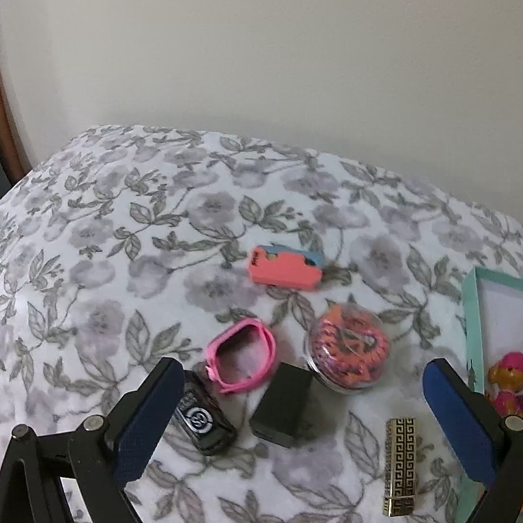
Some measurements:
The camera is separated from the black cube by 18 cm.
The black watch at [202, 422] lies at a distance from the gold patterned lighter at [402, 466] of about 15 cm.
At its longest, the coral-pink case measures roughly 7 cm.
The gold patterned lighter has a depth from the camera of 18 cm.
